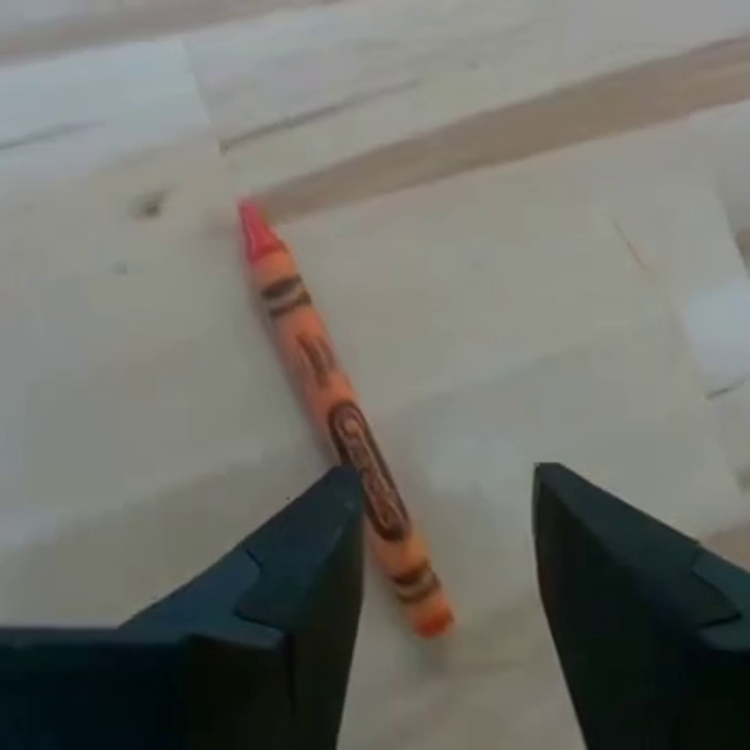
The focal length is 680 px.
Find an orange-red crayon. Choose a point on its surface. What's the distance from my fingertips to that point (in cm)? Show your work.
Where the fingertips would meet: at (456, 498), depth ~ 11.0 cm
Orange-red crayon: at (321, 384), depth ~ 13.4 cm
Forward = object depth - fingertip depth = 13.4 - 11.0 = 2.4 cm
Right of the fingertips ~ -2.4 cm
Down from the fingertips ~ -1.8 cm
Distance = sqrt(forward**2 + right**2 + down**2) = sqrt(2.4**2 + (-2.4)**2 + (-1.8)**2) = 3.8 cm
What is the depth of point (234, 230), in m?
0.136
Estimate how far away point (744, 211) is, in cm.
16.6
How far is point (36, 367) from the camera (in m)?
0.124
